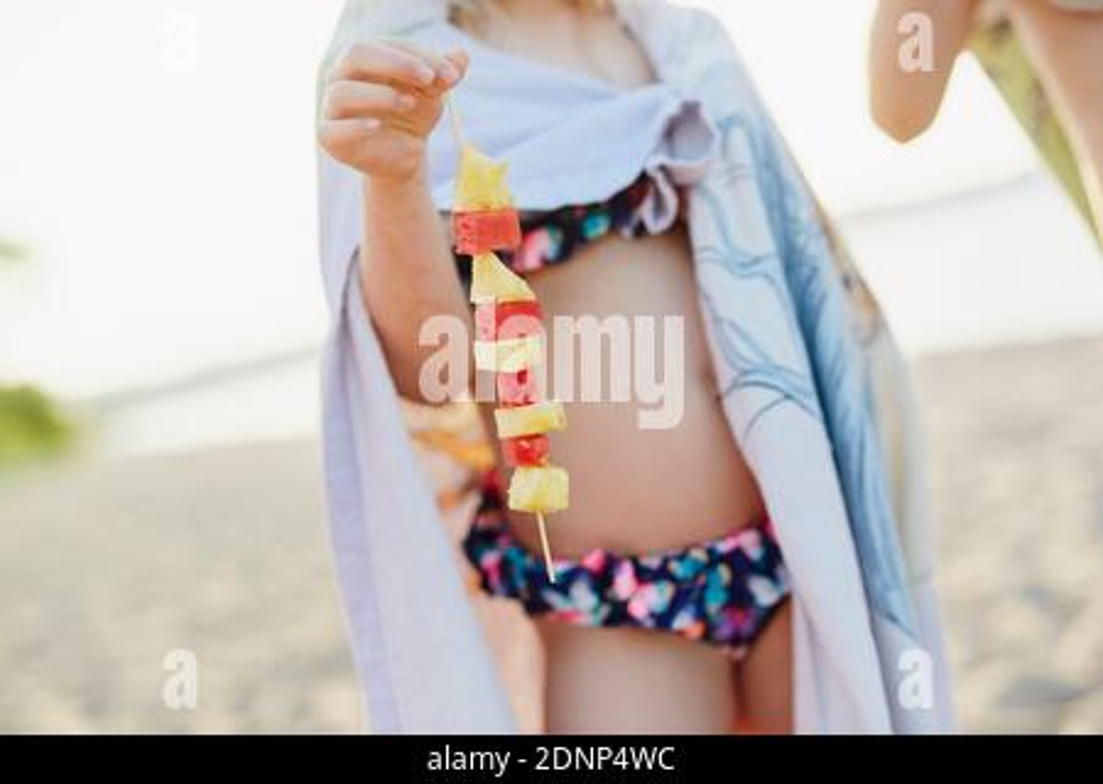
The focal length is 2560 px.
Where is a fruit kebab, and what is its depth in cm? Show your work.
Pixel: (506, 336)
Edge pixels: (452, 111), (555, 576)
Span in the image = √((555 - 452)² + (576 - 111)²) = 476 px
Real span ≈ 22.2 cm
Depth = focal length · real span / span in the image = 2560 · 22.2 / 476 = 119.4 cm
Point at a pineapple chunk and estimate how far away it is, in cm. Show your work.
Pixel: (530, 420)
Edge pixels: (498, 425), (564, 415)
Span in the image = √((564 - 498)² + (425 - 415)²) = 67 px
Real span ≈ 3.1 cm
Depth = focal length · real span / span in the image = 2560 · 3.1 / 67 = 118.4 cm
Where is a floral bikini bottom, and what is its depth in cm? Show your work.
Pixel: (638, 584)
Edge pixels: (469, 559), (783, 599)
Span in the image = √((783 - 469)² + (599 - 559)²) = 317 px
Real span ≈ 16.4 cm
Depth = focal length · real span / span in the image = 2560 · 16.4 / 317 = 132.4 cm
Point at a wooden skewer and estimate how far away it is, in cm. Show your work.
Pixel: (542, 525)
Edge pixels: (449, 94), (552, 584)
Span in the image = √((552 - 449)² + (584 - 94)²) = 501 px
Real span ≈ 23.2 cm
Depth = focal length · real span / span in the image = 2560 · 23.2 / 501 = 118.5 cm
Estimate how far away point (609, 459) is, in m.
1.338
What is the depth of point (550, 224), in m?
1.348
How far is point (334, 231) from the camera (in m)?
1.326
